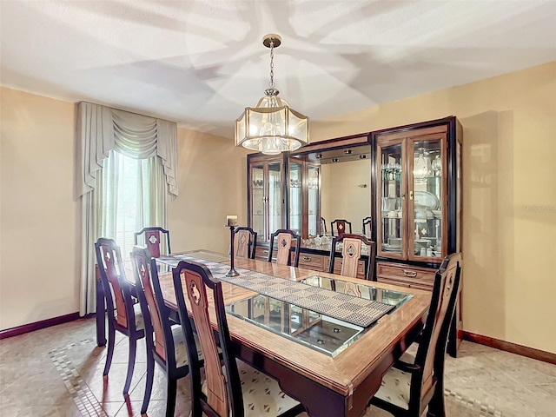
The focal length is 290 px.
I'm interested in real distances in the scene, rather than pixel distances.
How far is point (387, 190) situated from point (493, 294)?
137cm

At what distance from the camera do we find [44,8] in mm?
1745

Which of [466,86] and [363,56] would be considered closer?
[363,56]

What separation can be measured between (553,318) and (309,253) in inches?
90.2

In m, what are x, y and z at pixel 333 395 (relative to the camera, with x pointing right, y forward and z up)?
(0.19, 0.96, -0.63)

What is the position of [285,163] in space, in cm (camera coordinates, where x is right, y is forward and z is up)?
(10, 401, 63)

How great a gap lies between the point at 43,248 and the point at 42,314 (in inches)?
28.6

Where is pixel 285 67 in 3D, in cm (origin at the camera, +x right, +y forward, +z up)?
(6, 250, 123)

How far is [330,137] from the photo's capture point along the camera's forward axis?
389 centimetres

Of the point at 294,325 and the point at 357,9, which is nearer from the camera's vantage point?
the point at 294,325

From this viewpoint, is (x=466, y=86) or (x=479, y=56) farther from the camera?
(x=466, y=86)

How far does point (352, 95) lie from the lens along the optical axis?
124 inches

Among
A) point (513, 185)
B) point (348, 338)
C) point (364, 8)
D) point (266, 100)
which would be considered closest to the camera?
point (348, 338)

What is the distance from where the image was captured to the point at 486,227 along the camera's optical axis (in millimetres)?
2754

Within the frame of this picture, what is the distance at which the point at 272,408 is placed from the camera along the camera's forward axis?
129cm

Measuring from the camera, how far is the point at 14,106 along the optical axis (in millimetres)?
2957

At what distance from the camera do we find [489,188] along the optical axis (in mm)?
2730

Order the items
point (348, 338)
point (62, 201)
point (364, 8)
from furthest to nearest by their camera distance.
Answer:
1. point (62, 201)
2. point (364, 8)
3. point (348, 338)

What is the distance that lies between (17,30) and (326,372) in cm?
281

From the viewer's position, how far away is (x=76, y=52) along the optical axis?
2236mm

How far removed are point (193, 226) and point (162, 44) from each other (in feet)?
9.40

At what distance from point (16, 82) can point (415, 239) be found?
4.21 meters

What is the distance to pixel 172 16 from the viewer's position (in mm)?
1837
